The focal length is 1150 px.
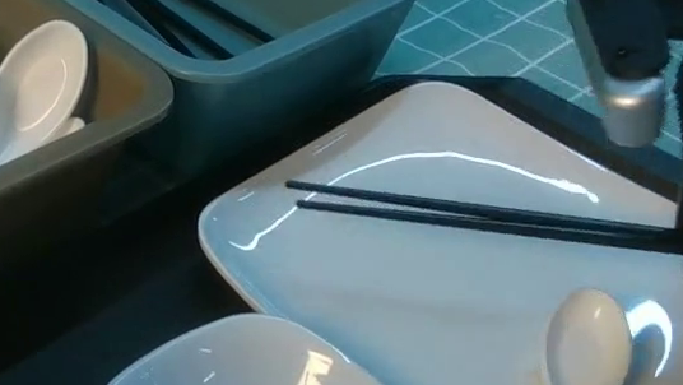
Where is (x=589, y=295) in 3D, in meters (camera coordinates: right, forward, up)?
(0.116, 0.562, -0.049)

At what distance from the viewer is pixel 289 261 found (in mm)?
586

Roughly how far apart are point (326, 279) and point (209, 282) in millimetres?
60

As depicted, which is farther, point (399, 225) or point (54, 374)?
point (399, 225)

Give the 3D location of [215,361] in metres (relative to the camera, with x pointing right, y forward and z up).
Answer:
(-0.054, 0.497, -0.074)

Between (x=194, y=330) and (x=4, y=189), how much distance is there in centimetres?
10.3

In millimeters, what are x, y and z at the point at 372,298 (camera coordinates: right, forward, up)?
(16, 576, -53)

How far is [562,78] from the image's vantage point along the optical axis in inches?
31.08

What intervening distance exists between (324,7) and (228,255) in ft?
0.768

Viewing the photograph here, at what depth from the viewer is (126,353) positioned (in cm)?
51.9

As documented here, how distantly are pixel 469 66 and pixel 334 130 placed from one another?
15.8 cm

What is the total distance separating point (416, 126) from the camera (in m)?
0.688

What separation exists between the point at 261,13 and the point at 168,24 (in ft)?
0.232

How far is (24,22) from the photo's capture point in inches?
23.24

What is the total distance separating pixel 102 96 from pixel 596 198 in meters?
0.285

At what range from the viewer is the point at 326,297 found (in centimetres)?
56.9

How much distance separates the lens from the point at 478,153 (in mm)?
685

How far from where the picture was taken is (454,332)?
0.569 metres

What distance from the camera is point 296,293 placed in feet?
1.864
